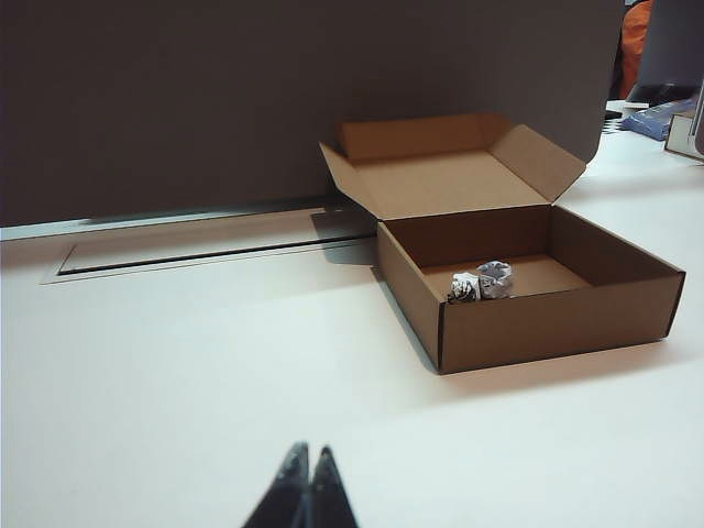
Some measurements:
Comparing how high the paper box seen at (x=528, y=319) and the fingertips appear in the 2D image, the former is higher.
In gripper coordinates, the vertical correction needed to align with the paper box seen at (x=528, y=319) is 14.0 cm down.
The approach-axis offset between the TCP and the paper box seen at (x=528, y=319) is 24.7 cm.
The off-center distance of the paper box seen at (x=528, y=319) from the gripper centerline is 13.3 cm right.
